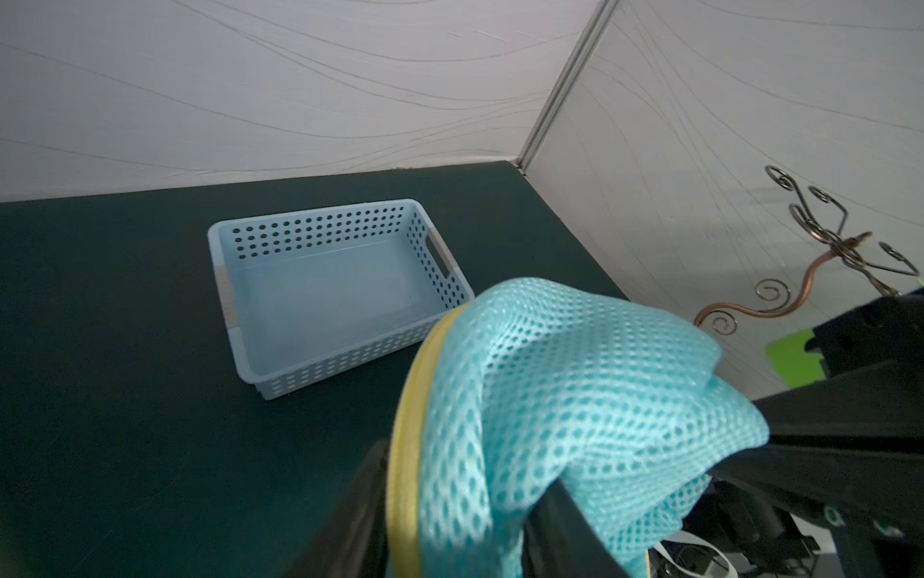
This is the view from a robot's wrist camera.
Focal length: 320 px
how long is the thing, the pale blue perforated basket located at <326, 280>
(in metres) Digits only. 0.307
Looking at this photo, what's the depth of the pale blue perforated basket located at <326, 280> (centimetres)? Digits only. 48.0
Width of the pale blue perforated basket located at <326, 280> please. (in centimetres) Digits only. 21.7
